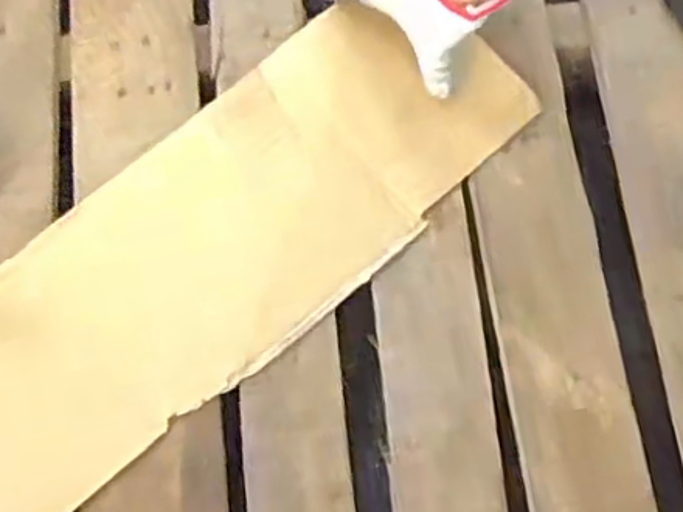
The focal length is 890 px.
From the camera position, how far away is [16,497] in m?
0.53

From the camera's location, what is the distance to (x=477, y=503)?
1.784ft

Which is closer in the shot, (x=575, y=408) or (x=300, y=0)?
(x=575, y=408)

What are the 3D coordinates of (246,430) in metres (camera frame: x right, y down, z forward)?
(-0.059, 0.108, 0.553)

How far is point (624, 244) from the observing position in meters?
0.60

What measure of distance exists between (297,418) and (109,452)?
0.11 meters

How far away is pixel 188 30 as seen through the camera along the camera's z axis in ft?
2.03

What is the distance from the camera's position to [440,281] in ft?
1.89

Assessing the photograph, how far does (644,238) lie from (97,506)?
0.40 metres

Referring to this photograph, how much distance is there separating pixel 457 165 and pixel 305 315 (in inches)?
5.60

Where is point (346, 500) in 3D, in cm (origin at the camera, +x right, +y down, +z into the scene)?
(0.3, 14.9, 54.8)

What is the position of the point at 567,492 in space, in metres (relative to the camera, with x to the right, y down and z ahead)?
(0.138, 0.145, 0.548)

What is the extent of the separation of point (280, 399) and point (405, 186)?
0.16m

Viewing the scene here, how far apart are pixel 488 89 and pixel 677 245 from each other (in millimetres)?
167

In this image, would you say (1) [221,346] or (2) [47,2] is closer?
(1) [221,346]

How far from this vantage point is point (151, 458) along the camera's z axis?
544 millimetres

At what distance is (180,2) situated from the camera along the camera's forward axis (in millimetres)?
624

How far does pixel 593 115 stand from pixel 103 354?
1.210ft

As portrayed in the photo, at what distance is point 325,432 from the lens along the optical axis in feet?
1.83

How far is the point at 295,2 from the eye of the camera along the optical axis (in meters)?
0.62
